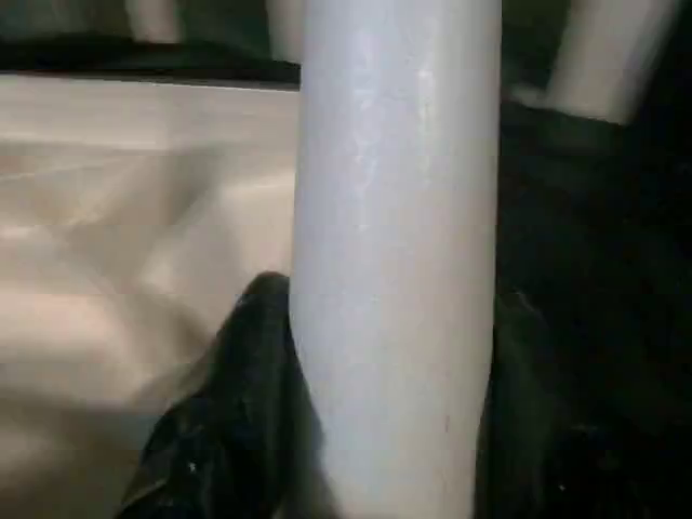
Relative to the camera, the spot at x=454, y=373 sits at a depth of 2.9 inches.
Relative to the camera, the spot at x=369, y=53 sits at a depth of 2.9 inches.
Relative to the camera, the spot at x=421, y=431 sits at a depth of 2.8 inches.
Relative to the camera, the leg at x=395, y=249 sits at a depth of 2.8 inches.
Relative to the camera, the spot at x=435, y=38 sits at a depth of 2.9 inches.
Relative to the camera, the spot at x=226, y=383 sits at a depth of 2.5 inches.
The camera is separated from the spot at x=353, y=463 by 2.8 inches.
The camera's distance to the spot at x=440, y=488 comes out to 2.8 inches.
